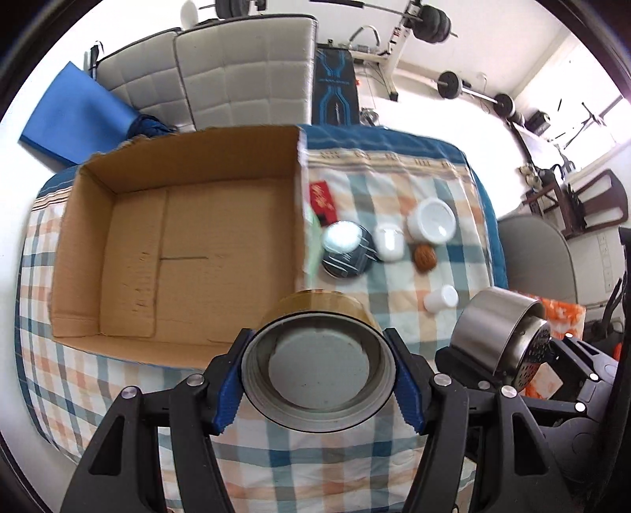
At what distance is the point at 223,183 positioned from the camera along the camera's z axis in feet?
1.077

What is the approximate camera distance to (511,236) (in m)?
0.369

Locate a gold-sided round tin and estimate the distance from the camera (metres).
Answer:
[318,365], 0.096 metres

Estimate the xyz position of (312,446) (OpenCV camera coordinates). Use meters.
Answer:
(-0.007, 0.235, 0.259)

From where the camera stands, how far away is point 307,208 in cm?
22.0

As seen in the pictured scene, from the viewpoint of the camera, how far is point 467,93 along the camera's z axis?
1.604 meters

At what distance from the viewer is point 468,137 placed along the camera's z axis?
1403 millimetres

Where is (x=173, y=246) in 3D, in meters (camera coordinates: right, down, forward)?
(-0.204, -0.032, 0.300)

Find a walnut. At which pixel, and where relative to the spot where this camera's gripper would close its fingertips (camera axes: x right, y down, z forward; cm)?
[425, 257], offset (15.3, -5.1, 18.9)

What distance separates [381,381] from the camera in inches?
3.85

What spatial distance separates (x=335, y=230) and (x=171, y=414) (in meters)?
0.287

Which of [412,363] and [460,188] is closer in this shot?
[412,363]

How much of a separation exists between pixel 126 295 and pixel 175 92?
725mm

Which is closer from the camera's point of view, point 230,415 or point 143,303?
point 230,415

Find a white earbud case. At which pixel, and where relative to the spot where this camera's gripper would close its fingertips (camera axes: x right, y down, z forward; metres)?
(389, 243), offset (0.100, -0.070, 0.194)

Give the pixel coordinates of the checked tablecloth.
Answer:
(99, 395)

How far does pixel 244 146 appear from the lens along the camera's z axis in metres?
0.272

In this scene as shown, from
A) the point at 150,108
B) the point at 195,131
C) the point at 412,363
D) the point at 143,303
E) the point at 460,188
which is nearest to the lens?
the point at 412,363

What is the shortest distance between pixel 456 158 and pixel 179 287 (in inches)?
19.62

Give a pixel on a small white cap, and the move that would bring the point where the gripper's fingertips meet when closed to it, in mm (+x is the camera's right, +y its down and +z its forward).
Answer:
[441, 298], offset (164, 4, 159)

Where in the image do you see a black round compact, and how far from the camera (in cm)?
(347, 257), 30.7 cm

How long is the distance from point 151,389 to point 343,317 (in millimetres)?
327

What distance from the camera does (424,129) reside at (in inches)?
52.91
